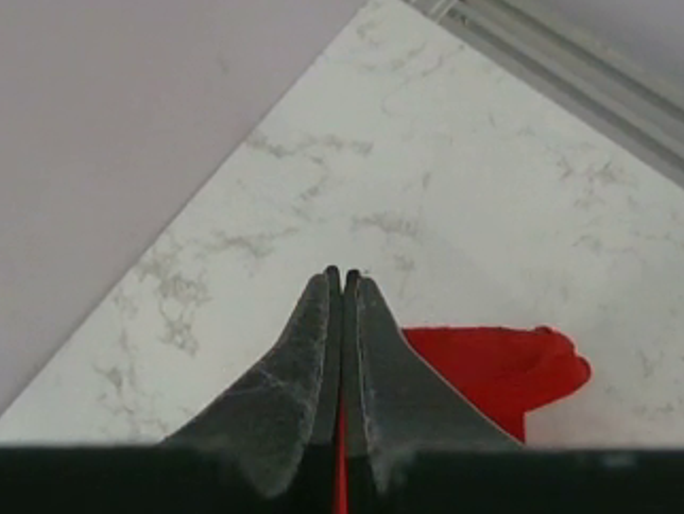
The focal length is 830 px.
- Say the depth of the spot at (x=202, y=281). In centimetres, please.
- 78.2 cm
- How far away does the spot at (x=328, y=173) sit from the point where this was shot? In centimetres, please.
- 74.6 cm
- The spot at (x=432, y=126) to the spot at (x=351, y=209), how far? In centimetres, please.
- 9.9 cm
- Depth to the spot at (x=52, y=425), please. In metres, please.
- 0.820 m
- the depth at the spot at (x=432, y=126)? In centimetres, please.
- 70.3 cm
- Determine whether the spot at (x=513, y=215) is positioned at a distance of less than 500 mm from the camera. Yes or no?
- no
